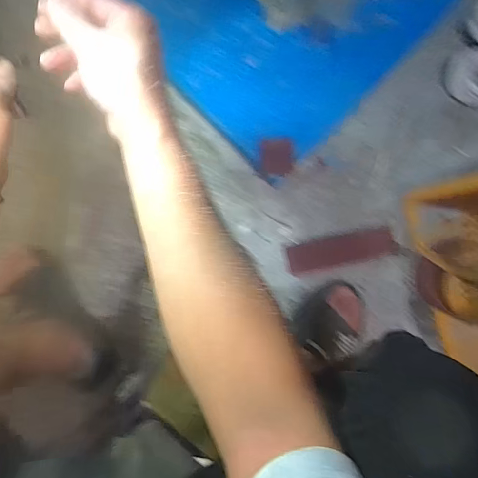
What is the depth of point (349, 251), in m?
0.724
